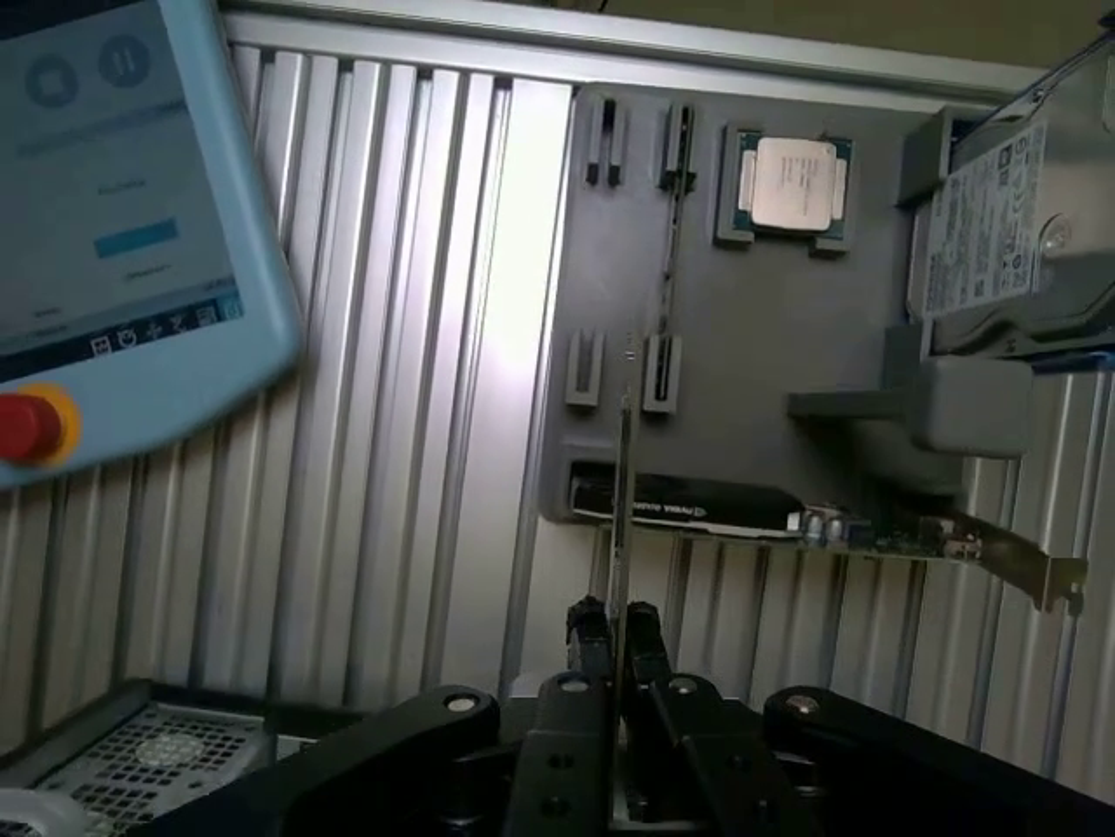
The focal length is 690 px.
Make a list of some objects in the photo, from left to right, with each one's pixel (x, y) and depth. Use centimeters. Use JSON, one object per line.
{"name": "blue tablet controller", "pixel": [145, 288], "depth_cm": 30.8}
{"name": "metal hard drive", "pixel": [1014, 257], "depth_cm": 24.5}

